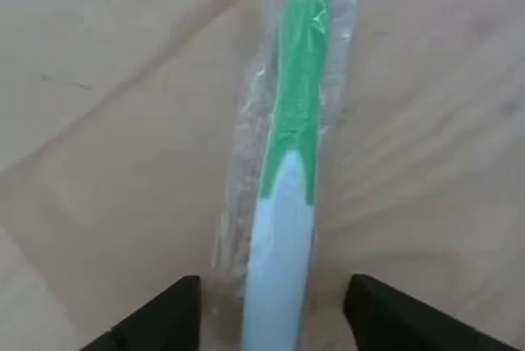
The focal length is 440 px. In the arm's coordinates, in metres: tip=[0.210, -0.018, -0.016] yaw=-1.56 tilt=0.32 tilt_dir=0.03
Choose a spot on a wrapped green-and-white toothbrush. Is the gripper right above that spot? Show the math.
Wrapped green-and-white toothbrush: at (278, 221)
Where the gripper would land: (276, 290)
Error right in the image ≈ -0.001 m
Error up in the image ≈ 0.018 m
Image right, in the arm's axes = (cos(yaw), sin(yaw)) = (cos(-1.56), sin(-1.56)) = (0.011, -1.000)
Image up, in the arm's axes = (-sin(yaw), cos(yaw)) = (1.000, 0.011)
Move = error right × image right + error up × image up = -0.001 × (0.011, -1.000) + 0.018 × (1.000, 0.011) = (0.018, 0.001) m
New position = tip + move = (0.210, -0.018) + (0.018, 0.001) = (0.228, -0.017) m
Length of the move = √(0.018² + 0.001²) = 0.018 m
Lined up (within 0.02 m)? 0.018 < 0.02, so yes
